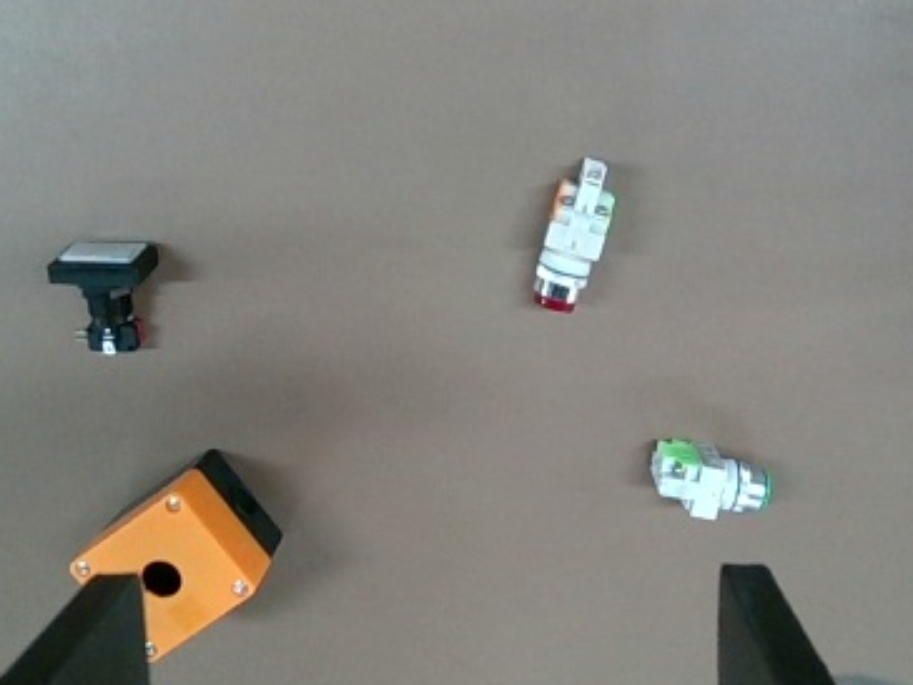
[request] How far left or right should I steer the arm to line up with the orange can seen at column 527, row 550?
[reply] not found
[request] Distance from the end of the fingers to the orange box, please.
[reply] about 40.0 cm
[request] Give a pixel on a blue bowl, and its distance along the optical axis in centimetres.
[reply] no blue bowl in this image
